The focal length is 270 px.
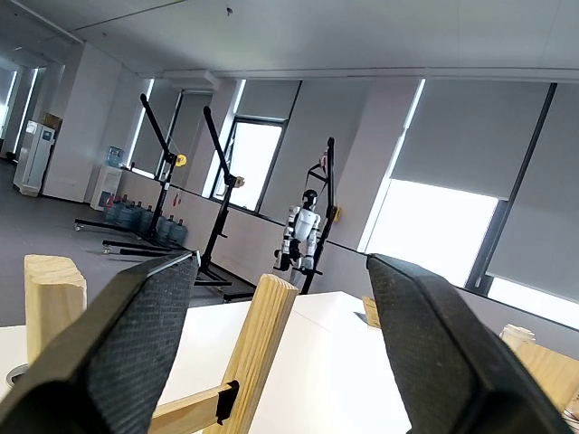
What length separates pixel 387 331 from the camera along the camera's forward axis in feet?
0.277

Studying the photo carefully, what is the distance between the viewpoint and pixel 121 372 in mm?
57

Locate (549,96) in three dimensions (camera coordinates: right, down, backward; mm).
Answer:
(1966, -1064, -2048)

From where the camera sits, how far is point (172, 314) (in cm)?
8.2

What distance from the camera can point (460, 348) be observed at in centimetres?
5.4

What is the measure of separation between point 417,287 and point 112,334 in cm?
6.8

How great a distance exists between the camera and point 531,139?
208.0 cm

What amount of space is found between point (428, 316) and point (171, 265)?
0.227 ft

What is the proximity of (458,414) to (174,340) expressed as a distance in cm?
7.4

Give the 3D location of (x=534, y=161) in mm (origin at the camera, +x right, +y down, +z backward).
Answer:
(1834, -567, -2052)

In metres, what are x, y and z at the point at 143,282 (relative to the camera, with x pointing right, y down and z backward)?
(-0.035, 0.011, -0.067)

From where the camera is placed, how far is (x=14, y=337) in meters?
0.389

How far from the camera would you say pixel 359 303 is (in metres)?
1.282

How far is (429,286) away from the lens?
0.067 m

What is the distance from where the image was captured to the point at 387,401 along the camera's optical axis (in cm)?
55.9
